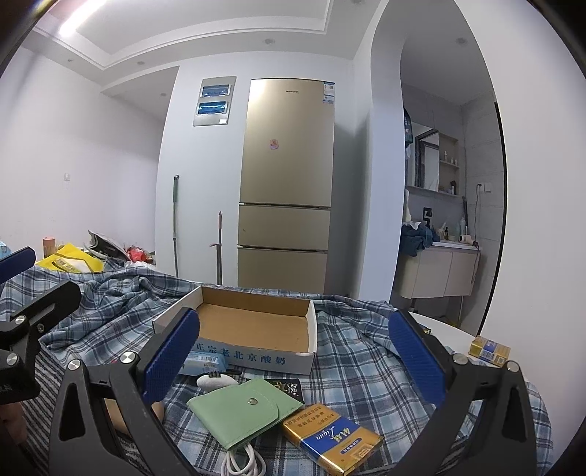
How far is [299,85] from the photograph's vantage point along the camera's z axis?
1.13m

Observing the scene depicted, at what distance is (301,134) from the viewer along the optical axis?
1.20 metres

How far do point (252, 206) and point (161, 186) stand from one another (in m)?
1.10

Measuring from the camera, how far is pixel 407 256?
4.630ft

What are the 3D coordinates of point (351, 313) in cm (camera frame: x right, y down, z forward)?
(12.4, 14.4, 44.2)

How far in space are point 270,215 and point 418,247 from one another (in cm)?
97.4

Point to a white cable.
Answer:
(244, 461)

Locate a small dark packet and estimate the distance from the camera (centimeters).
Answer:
(288, 388), 21.8 centimeters

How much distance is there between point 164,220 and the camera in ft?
5.82

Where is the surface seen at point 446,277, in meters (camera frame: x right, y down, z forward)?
(1.163, 0.245, 1.394)

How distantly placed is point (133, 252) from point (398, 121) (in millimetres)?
3287

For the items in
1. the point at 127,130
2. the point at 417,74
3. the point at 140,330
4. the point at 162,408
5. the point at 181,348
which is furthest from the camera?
the point at 127,130

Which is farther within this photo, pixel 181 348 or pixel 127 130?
pixel 127 130

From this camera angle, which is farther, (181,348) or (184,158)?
(184,158)

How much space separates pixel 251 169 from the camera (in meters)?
1.23

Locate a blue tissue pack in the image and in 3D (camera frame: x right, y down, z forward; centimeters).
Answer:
(205, 363), at (-10.4, 14.2, 22.9)

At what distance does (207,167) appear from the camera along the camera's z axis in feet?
5.60

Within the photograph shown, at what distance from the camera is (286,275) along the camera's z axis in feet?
4.34

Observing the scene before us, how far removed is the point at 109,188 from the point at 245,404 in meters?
3.33

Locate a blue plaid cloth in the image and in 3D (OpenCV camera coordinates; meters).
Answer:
(352, 370), at (0.087, 0.182, 0.281)

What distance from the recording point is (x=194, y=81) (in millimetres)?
1565

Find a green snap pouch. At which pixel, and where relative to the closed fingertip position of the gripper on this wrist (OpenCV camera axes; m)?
(245, 412), offset (-0.045, 0.122, 0.037)

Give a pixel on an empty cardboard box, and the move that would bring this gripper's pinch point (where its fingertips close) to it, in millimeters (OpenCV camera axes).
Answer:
(256, 326), offset (-66, 115, 266)
